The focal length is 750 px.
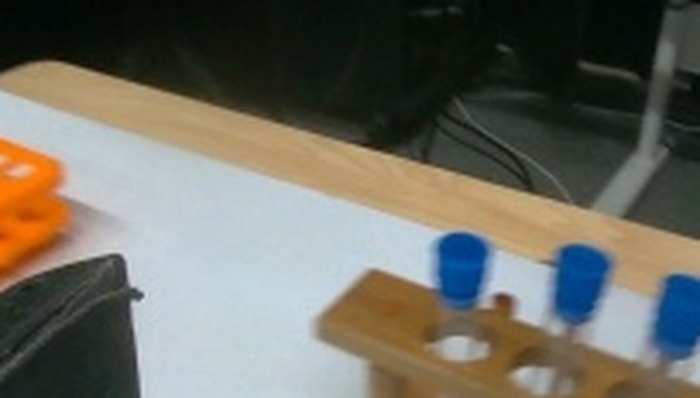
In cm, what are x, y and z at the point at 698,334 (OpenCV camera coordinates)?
(9.2, 3.6, 18.7)

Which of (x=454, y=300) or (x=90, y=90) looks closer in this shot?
(x=454, y=300)

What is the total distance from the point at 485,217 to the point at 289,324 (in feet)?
0.564

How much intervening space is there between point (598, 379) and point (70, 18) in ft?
5.197

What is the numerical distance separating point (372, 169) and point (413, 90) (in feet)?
4.513

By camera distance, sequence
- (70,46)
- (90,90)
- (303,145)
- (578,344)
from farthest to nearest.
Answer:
(70,46), (90,90), (303,145), (578,344)

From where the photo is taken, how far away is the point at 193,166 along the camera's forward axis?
20.38 inches

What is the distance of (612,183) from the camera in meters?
1.638

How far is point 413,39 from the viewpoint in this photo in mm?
1845

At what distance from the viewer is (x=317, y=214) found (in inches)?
18.09

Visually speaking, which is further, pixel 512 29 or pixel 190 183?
pixel 512 29

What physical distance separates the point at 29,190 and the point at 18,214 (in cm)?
2.6

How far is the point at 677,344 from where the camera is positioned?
7.46 inches

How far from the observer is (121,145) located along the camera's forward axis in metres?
0.543

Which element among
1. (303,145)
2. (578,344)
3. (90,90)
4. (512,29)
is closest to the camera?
(578,344)

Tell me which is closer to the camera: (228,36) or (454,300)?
(454,300)

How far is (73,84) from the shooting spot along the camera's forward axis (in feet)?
2.263

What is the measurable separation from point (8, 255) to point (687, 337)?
0.346 m

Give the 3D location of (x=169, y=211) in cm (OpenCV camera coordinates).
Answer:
(-10.8, 0.8, 46.8)

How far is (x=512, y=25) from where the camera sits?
208.1cm

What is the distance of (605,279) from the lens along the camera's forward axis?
0.654 feet

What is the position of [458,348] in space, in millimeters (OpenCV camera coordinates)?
(35, 48, 233)

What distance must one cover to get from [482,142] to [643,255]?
1.466 metres
